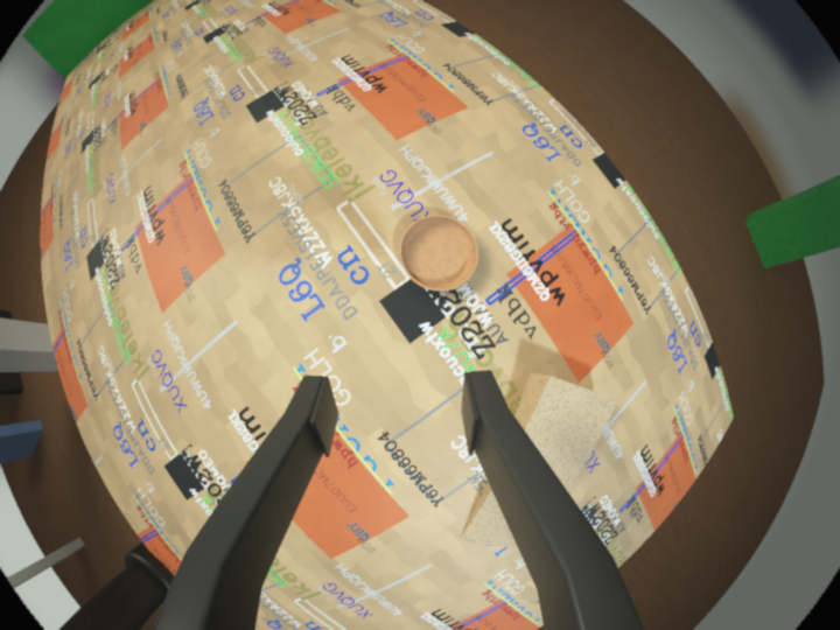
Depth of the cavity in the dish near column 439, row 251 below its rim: 1.1 centimetres
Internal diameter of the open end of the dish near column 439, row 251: 6.0 centimetres
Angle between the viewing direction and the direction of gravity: 8°
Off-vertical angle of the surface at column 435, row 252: 90°
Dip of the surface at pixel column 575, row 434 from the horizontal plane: 12°
